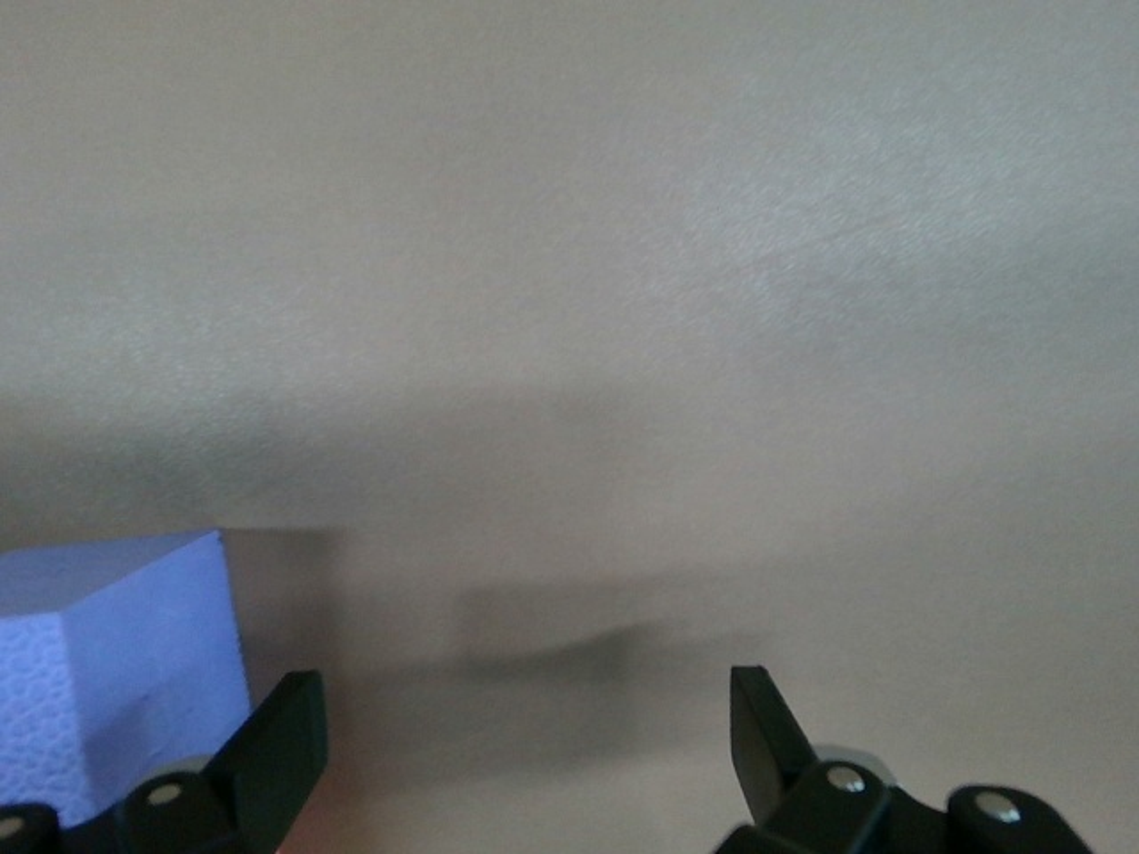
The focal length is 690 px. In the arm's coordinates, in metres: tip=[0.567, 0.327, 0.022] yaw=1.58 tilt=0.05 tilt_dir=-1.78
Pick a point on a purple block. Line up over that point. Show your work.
Purple block: at (120, 657)
Where the gripper would land: (537, 639)
Error right in the image ≈ -0.085 m
Error up in the image ≈ 0.014 m, after correcting for the viewing angle (in raw pixels, the point is below the landing spot)
Image right, in the arm's axes = (cos(yaw), sin(yaw)) = (cos(1.58), sin(1.58)) = (-0.009, 1.000)
Image up, in the arm's axes = (-sin(yaw), cos(yaw)) = (-1.000, -0.009)
Move = error right · image right + error up · image up = -0.085 · (-0.009, 1.000) + 0.014 · (-1.000, -0.009) = (-0.013, -0.085) m
Goal = tip + move = (0.567, 0.327) + (-0.013, -0.085) = (0.554, 0.242) m
Length of the move = √((-0.013)² + (-0.085)²) = 0.086 m
Lined up already (within 0.02 m)? 0.086 ≥ 0.02, so no
